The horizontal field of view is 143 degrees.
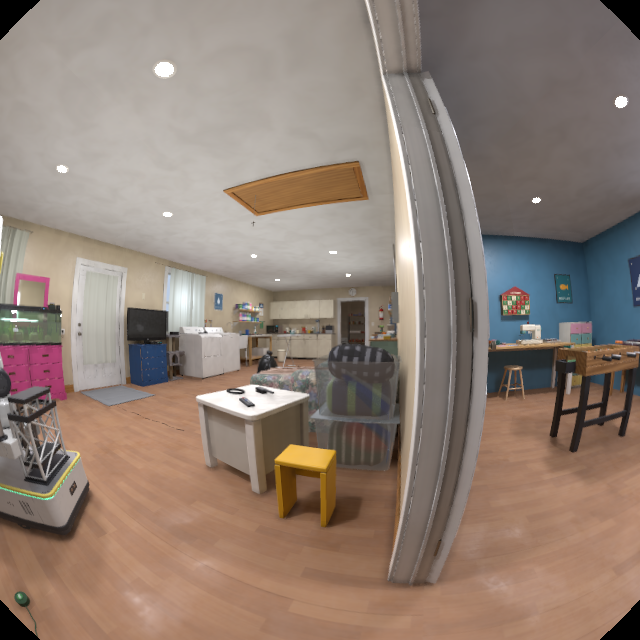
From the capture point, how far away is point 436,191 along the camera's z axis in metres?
0.630

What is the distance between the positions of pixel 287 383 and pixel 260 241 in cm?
254.4

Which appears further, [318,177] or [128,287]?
[128,287]

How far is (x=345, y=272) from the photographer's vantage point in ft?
21.508

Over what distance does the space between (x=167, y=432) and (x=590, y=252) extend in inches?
260.22

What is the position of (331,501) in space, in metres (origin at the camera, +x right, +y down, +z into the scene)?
(0.060, 0.941, 1.096)

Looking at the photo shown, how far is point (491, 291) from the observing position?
130.74 inches

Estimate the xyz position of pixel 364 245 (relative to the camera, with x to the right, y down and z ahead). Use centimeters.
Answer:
(78.9, -132.2, 436.8)

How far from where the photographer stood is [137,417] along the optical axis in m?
2.248

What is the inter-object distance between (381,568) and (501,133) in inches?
110.11

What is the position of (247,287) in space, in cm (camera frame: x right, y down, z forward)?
(-231.5, -103.8, 791.1)

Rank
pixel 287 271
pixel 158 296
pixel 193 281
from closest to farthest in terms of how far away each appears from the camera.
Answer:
pixel 158 296
pixel 193 281
pixel 287 271

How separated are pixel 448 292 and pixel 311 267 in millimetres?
5554

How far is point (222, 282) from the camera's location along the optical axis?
666.0 centimetres

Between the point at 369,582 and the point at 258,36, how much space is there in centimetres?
255.0

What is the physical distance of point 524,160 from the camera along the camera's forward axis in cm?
146.3

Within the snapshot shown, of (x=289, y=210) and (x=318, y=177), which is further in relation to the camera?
(x=289, y=210)

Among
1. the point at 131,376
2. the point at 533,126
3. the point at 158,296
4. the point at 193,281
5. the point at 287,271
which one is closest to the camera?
the point at 533,126

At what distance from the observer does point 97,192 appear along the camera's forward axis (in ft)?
5.950

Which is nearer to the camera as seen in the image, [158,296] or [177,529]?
[177,529]

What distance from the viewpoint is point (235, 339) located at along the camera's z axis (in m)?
5.933

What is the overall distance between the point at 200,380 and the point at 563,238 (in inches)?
286.71

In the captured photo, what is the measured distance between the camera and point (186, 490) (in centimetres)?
119.4
